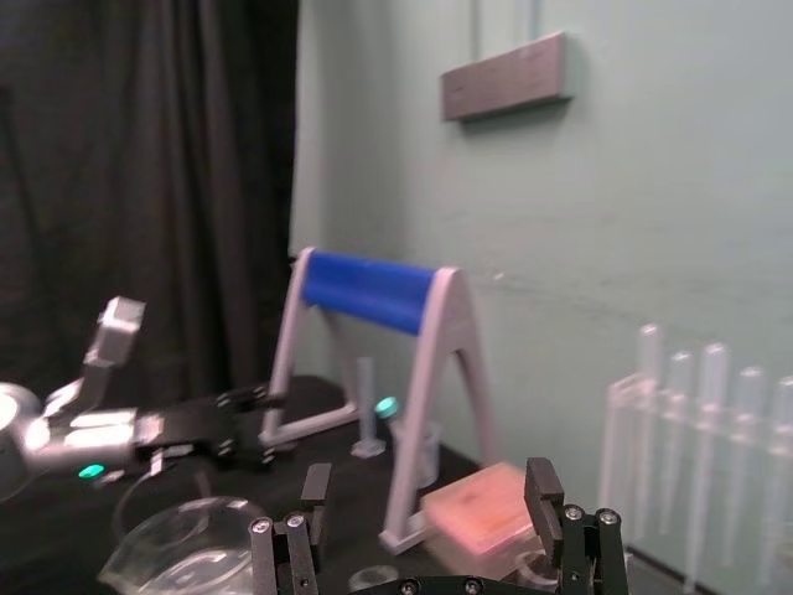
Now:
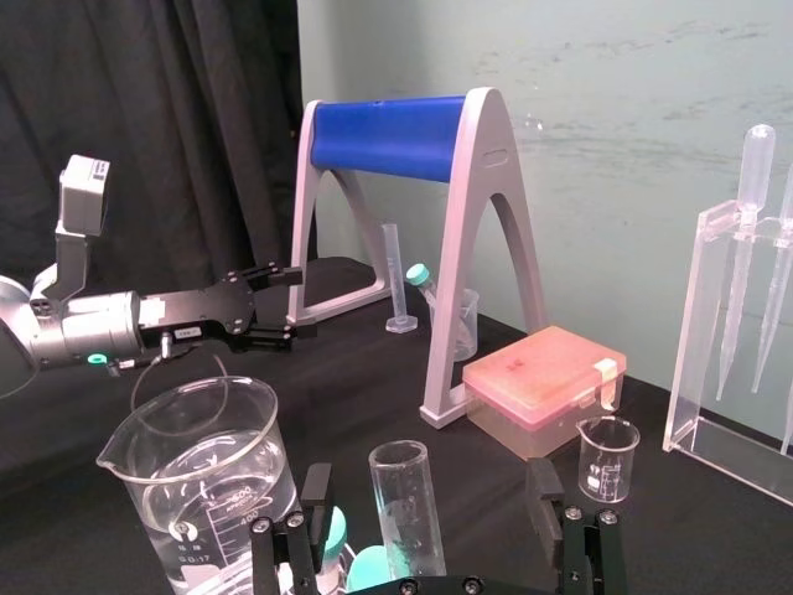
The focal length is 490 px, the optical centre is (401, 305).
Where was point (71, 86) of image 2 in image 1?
[84, 199]
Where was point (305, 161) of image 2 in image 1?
[296, 297]
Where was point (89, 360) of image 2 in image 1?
[83, 471]
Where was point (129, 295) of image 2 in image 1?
[133, 413]
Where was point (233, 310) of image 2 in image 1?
[223, 431]
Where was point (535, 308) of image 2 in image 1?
[488, 444]
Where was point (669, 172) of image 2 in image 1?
[605, 327]
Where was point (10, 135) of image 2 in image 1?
[17, 237]
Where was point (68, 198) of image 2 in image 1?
[107, 335]
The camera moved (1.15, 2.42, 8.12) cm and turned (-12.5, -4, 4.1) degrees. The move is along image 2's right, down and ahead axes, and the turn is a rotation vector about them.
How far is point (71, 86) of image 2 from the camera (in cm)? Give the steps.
Same point in image 1: (84, 199)
Lens distortion: small
With the camera's turn undone = (84, 199) rotated by (12.5, 4, -4.1) degrees = (101, 110)
Parallax in x = 101 − 71 = 30 px
Pixels from centre = 101 − 401 = -300 px
Depth = (focal length × move right − pixels from centre × move ahead) / parallax = (490 × 1.15 − (-300) × 8.12) / 30 = (563.5 − (-2436)) / 30 = 2999.5 / 30 = 100.0 cm
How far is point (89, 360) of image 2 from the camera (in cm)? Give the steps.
Same point in image 1: (83, 471)
Lens distortion: small
With the camera's turn undone = (83, 471) rotated by (12.5, 4, -4.1) degrees = (152, 373)
Parallax in x = 152 − 89 = 63 px
Pixels from centre = 152 − 401 = -249 px
Depth = (focal length × move right − pixels from centre × move ahead) / parallax = (490 × 1.15 − (-249) × 8.12) / 63 = (563.5 − (-2021.88)) / 63 = 2585.38 / 63 = 41.0 cm
